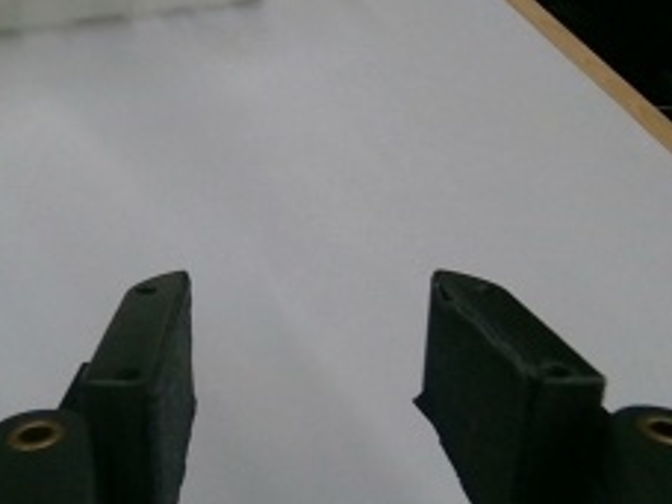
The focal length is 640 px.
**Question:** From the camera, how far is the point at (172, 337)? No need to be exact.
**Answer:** Around 8 centimeters

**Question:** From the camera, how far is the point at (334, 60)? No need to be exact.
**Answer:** Around 33 centimeters

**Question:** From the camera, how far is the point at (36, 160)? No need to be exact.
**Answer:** Around 22 centimeters

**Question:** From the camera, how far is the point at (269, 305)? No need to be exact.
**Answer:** Around 23 centimeters

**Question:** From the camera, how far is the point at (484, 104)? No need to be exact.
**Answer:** Around 36 centimeters

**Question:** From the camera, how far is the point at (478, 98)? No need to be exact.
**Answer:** Around 36 centimeters

